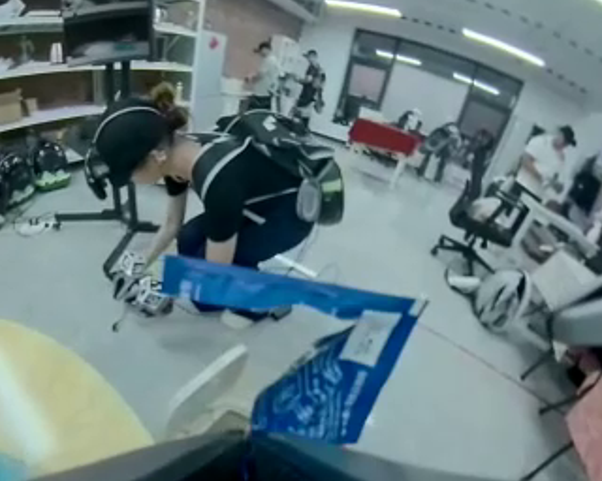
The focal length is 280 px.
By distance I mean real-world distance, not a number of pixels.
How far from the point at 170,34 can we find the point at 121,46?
3.018 m

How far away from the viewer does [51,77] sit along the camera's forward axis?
200.1 centimetres

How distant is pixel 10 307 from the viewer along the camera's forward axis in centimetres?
86.2

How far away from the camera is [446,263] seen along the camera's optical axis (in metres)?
2.492

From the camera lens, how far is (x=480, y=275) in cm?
241.1

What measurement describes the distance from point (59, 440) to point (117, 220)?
172.6 centimetres

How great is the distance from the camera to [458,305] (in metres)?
1.946

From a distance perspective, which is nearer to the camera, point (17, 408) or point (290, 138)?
point (17, 408)

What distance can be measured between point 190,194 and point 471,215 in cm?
235.3

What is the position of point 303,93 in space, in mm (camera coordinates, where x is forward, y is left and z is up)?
(5529, -132, 2931)

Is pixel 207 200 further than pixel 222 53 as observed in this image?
No

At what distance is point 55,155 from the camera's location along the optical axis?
5.913ft

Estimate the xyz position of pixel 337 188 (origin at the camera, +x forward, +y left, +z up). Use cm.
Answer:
(114.7, -14.5, 20.4)

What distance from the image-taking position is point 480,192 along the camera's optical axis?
242.2 cm

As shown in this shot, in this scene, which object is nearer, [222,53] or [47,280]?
[47,280]

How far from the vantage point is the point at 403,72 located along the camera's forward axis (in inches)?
230.74

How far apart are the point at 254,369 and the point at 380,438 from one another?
57.0 cm
